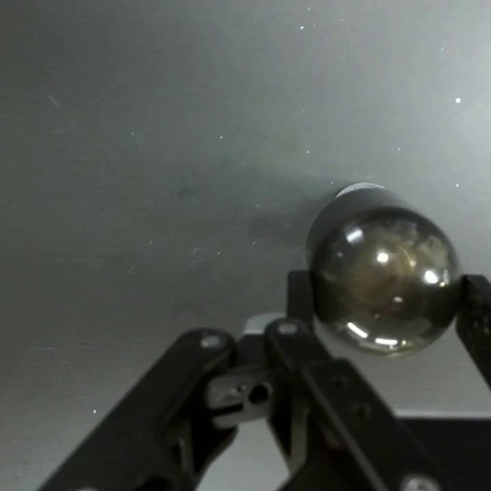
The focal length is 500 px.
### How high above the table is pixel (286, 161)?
It's 0 mm up.

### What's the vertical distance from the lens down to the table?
It's 378 mm up.

